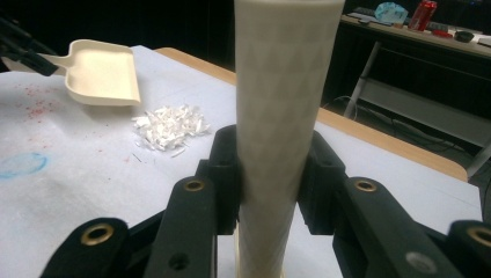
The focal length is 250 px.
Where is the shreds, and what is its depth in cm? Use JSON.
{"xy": [169, 129], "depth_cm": 40.4}
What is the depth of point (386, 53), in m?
1.47
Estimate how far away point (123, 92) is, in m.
0.42
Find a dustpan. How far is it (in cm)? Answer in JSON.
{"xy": [100, 72], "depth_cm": 43.9}
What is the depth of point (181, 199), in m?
0.07
